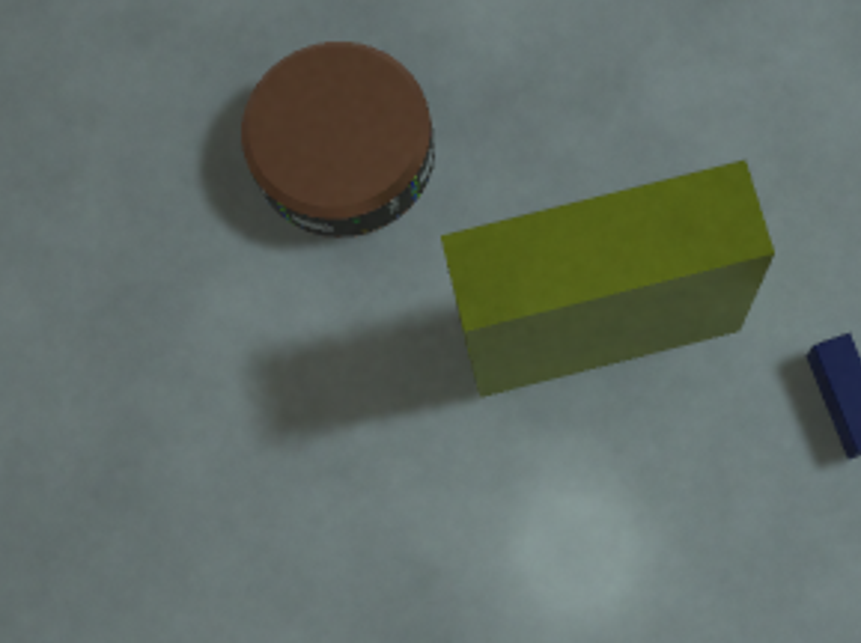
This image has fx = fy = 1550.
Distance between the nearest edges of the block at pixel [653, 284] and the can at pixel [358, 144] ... 5.3 centimetres
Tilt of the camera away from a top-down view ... 16 deg
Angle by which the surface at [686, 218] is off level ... 0 deg
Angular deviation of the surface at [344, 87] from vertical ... 90 deg
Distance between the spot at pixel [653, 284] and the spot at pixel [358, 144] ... 17.4 centimetres
